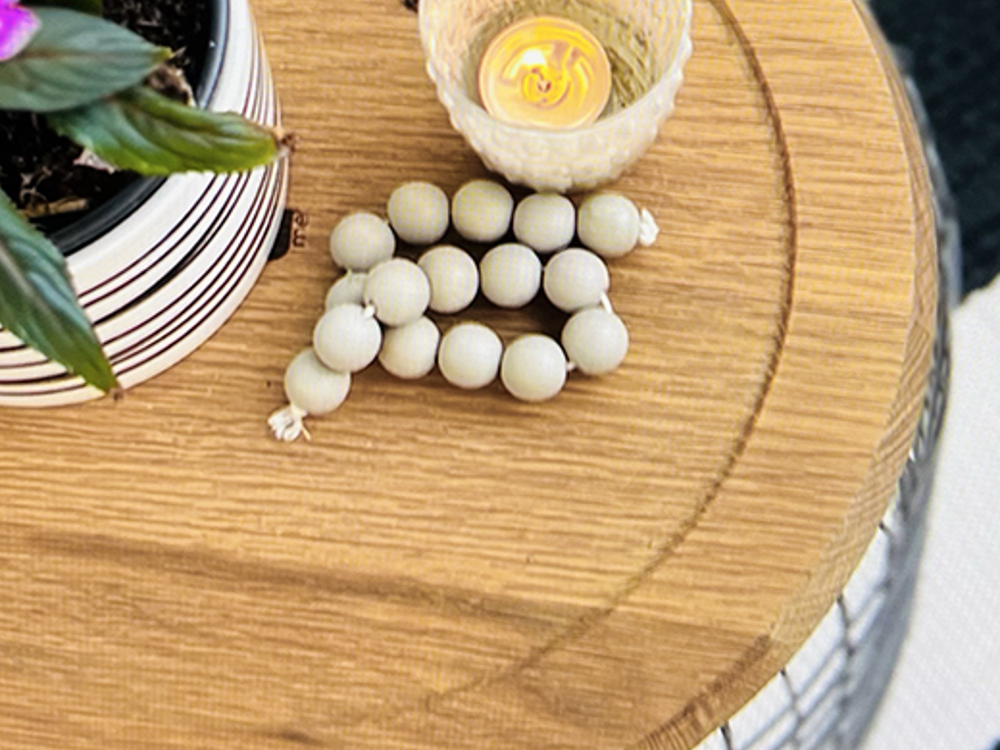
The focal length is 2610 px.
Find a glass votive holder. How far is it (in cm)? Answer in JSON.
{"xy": [566, 33], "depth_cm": 79.8}
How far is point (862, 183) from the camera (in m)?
0.783
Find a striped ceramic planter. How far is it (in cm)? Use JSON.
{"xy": [124, 249], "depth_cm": 69.0}
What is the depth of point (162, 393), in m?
0.779
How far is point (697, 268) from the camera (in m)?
0.779
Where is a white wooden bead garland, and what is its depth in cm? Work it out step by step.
Position in the image: (456, 279)
Endpoints: (291, 364), (656, 237)
Span in the image = √((656 - 291)² + (364 - 237)²) = 386 px
Real span ≈ 11.3 cm
Depth = focal length × real span / span in the image = 2610 × 11.3 / 386 = 76.4 cm
